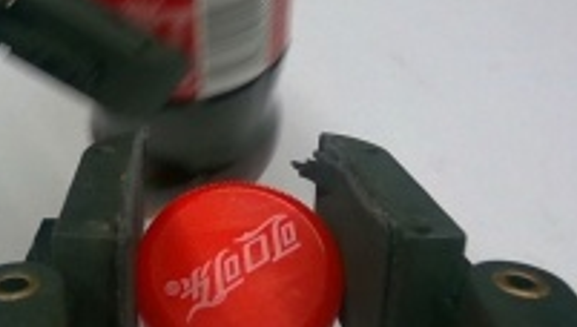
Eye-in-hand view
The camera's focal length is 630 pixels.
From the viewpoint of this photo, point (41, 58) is 133 mm away.
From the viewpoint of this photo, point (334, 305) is 84 mm away.
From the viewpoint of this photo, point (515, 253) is 293 mm away.
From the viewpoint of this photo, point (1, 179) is 297 mm away.
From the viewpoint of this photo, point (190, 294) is 80 mm away.
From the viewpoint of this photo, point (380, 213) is 79 mm away.
